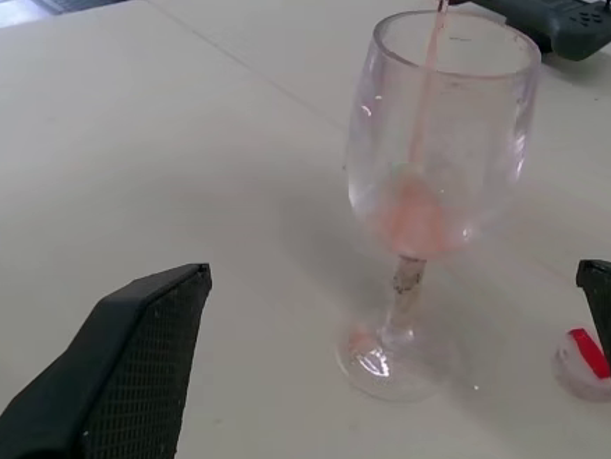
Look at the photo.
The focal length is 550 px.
**Question:** Is the little translucent orange drink located at <415, 222> less than 9 cm from the camera? True or false?
**Answer:** false

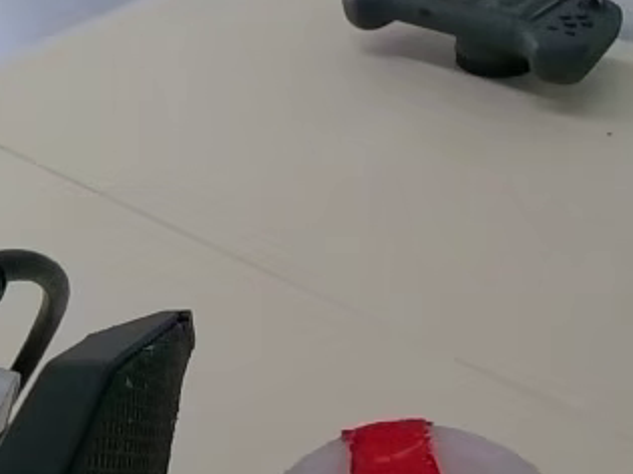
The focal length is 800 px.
**Question:** Is the spot at <581, 73> less than 80 cm from the camera? True or false?
**Answer:** true

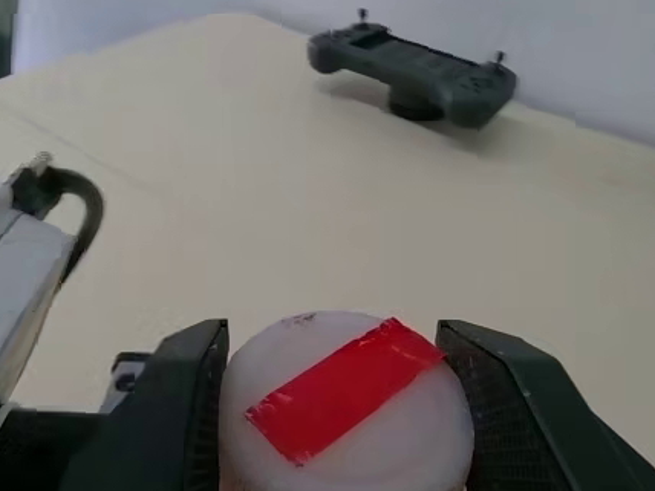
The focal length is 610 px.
**Question:** Is the cap located at <340, 429> less than 4 cm from the camera? True or false?
**Answer:** false

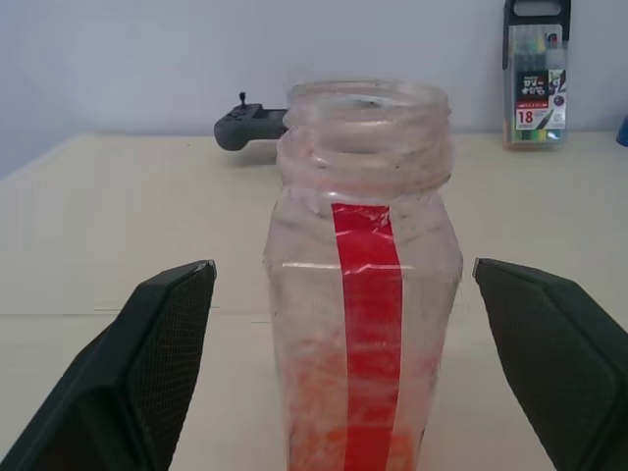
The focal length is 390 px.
**Question:** Is the spot at <530, 122> less than 67 cm from the camera? True or false?
**Answer:** true

